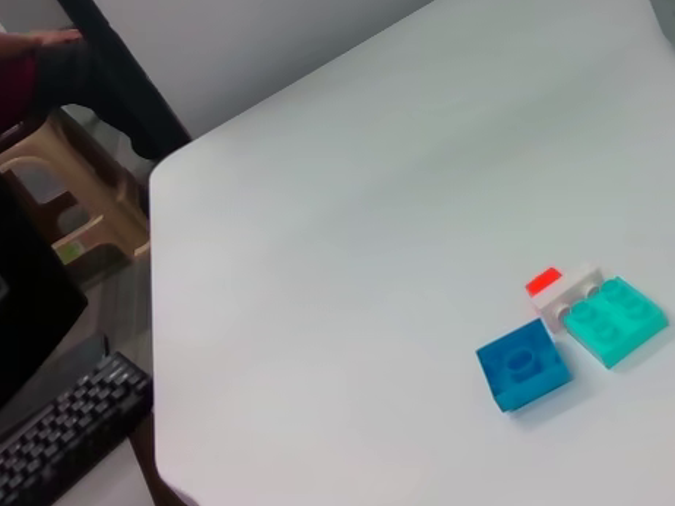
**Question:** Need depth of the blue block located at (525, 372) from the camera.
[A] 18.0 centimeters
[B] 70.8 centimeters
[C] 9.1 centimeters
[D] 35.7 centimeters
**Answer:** D

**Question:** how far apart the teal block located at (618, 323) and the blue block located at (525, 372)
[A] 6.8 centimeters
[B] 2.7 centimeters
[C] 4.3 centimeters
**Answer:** C

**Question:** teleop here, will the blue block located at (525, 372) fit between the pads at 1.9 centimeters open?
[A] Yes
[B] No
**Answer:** B

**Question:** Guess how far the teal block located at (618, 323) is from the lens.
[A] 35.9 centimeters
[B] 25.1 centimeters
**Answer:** A

